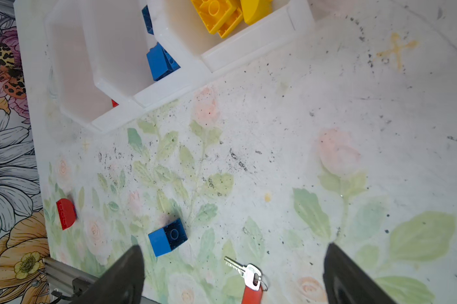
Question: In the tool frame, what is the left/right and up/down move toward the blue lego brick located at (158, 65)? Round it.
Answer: left by 4in; up by 1in

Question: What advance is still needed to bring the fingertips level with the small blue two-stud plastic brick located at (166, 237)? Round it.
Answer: around 5in

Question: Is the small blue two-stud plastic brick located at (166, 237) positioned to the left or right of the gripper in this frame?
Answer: left

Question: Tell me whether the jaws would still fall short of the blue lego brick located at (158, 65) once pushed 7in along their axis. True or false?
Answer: true

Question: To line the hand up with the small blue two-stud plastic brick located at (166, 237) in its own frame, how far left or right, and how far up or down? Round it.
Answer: left by 4in; down by 6in

